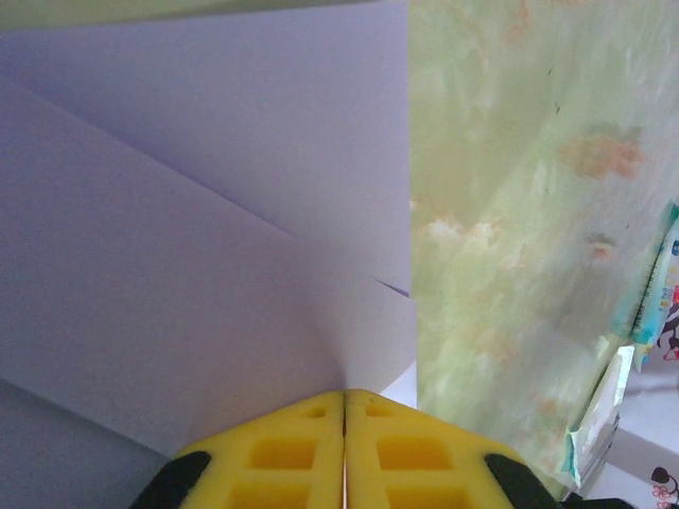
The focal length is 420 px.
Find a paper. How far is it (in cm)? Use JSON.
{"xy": [163, 315], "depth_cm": 5.9}
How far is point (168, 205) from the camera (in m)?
0.055
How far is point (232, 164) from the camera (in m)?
0.060
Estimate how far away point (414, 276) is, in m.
0.103
